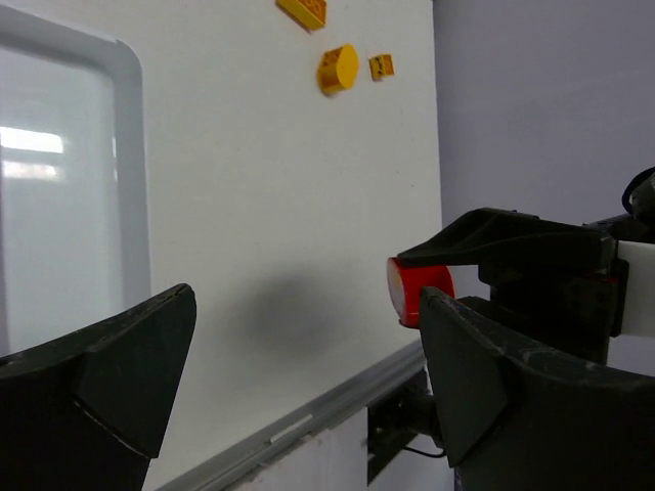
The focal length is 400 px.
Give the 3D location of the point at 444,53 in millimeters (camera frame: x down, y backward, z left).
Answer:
(-421, -856, -268)

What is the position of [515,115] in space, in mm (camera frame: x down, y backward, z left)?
(-264, -784, -385)

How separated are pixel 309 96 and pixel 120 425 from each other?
1.503ft

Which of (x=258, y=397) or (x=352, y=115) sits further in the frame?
(x=352, y=115)

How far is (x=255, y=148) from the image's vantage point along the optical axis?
0.419 meters

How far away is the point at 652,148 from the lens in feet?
2.184

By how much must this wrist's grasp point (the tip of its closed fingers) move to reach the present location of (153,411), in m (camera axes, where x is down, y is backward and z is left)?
(0.030, 0.036, 0.042)

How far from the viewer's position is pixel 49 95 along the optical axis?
268 mm

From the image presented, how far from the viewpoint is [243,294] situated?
0.405 meters

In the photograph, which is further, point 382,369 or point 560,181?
point 560,181

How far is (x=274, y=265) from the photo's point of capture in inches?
17.36

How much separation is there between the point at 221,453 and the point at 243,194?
0.834 feet

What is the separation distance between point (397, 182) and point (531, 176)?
300 mm

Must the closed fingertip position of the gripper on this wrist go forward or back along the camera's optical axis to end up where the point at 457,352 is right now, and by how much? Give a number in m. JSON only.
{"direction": "back", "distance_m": 0.043}

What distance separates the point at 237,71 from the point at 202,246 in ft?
0.592

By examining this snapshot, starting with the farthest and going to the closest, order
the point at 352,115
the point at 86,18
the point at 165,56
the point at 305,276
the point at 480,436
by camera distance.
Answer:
the point at 352,115
the point at 305,276
the point at 165,56
the point at 86,18
the point at 480,436

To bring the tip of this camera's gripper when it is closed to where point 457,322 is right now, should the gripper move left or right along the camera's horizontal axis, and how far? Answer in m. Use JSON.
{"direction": "right", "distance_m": 0.042}

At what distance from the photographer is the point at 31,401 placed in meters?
0.067

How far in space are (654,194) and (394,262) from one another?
17.5 centimetres

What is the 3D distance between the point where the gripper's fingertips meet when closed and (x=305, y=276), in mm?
334

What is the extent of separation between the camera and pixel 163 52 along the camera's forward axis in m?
0.337

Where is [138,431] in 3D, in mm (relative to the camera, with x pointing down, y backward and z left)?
(48, -105, 48)

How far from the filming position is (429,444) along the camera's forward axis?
775mm

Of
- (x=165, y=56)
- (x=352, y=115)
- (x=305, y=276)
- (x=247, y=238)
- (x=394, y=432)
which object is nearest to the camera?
(x=165, y=56)

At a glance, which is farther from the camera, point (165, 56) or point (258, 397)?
point (258, 397)

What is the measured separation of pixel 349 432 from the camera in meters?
0.548

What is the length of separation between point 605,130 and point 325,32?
53.5 centimetres
